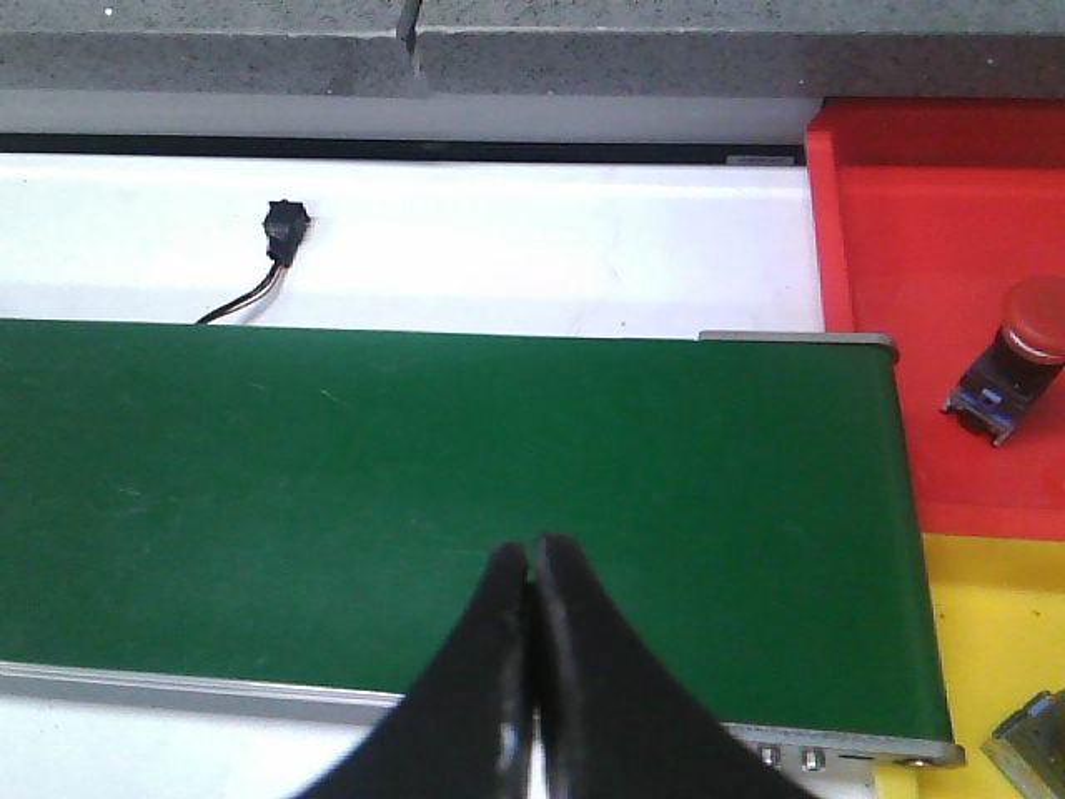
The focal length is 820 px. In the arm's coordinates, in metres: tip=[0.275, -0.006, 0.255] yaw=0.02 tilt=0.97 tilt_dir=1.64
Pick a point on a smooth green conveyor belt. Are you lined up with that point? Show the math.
Smooth green conveyor belt: at (242, 503)
Going straight down, the gripper lands at: (587, 796)
Gap right in the image ≈ -0.127 m
Gap up in the image ≈ 0.103 m
Image right, in the arm's axes = (cos(yaw), sin(yaw)) = (cos(0.02), sin(0.02)) = (1.000, 0.020)
Image up, in the arm's axes = (-sin(yaw), cos(yaw)) = (-0.020, 1.000)
Move = gap right × image right + gap up × image up = -0.127 × (1.000, 0.020) + 0.103 × (-0.020, 1.000) = (-0.129, 0.100) m
New position = tip + move = (0.275, -0.006) + (-0.129, 0.100) = (0.146, 0.094) m
Distance to move = √((-0.129)² + 0.100²) = 0.163 m
Lined up (within 0.02 m)? 0.163 ≥ 0.02, so no
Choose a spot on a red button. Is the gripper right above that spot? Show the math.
Red button: at (1034, 308)
Going straight down, the gripper lands at: (587, 796)
Gap right in the image ≈ 0.184 m
Gap up in the image ≈ 0.165 m
Image right, in the arm's axes = (cos(yaw), sin(yaw)) = (cos(0.02), sin(0.02)) = (1.000, 0.020)
Image up, in the arm's axes = (-sin(yaw), cos(yaw)) = (-0.020, 1.000)
Move = gap right × image right + gap up × image up = 0.184 × (1.000, 0.020) + 0.165 × (-0.020, 1.000) = (0.181, 0.169) m
New position = tip + move = (0.275, -0.006) + (0.181, 0.169) = (0.456, 0.163) m
Distance to move = √(0.181² + 0.169²) = 0.248 m
Lined up (within 0.02 m)? 0.248 ≥ 0.02, so no
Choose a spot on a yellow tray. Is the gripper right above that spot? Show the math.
Yellow tray: at (995, 586)
Going straight down, the gripper lands at: (587, 796)
Gap right in the image ≈ 0.171 m
Gap up in the image ≈ 0.082 m
Image right, in the arm's axes = (cos(yaw), sin(yaw)) = (cos(0.02), sin(0.02)) = (1.000, 0.020)
Image up, in the arm's axes = (-sin(yaw), cos(yaw)) = (-0.020, 1.000)
Move = gap right × image right + gap up × image up = 0.171 × (1.000, 0.020) + 0.082 × (-0.020, 1.000) = (0.169, 0.085) m
New position = tip + move = (0.275, -0.006) + (0.169, 0.085) = (0.444, 0.079) m
Distance to move = √(0.169² + 0.085²) = 0.189 m
Lined up (within 0.02 m)? 0.189 ≥ 0.02, so no
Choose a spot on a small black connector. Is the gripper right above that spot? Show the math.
Small black connector: at (287, 223)
Going straight down, the gripper lands at: (587, 796)
Gap right in the image ≈ -0.156 m
Gap up in the image ≈ 0.301 m
Image right, in the arm's axes = (cos(yaw), sin(yaw)) = (cos(0.02), sin(0.02)) = (1.000, 0.020)
Image up, in the arm's axes = (-sin(yaw), cos(yaw)) = (-0.020, 1.000)
Move = gap right × image right + gap up × image up = -0.156 × (1.000, 0.020) + 0.301 × (-0.020, 1.000) = (-0.162, 0.298) m
New position = tip + move = (0.275, -0.006) + (-0.162, 0.298) = (0.113, 0.292) m
Distance to move = √((-0.162)² + 0.298²) = 0.339 m
Lined up (within 0.02 m)? 0.339 ≥ 0.02, so no
